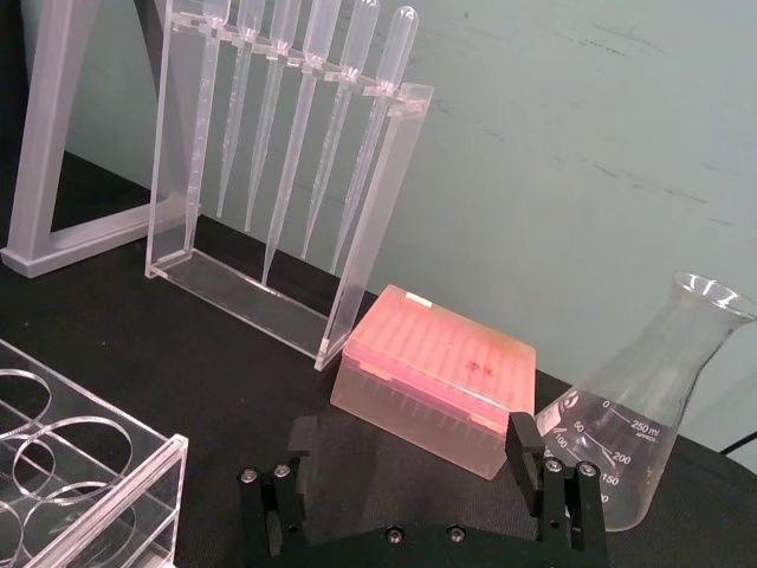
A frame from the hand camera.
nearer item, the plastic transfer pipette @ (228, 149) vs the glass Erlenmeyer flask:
the glass Erlenmeyer flask
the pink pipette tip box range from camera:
27.0 cm
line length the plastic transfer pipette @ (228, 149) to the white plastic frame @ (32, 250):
14.6 cm
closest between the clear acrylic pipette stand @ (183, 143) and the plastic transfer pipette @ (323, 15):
the plastic transfer pipette
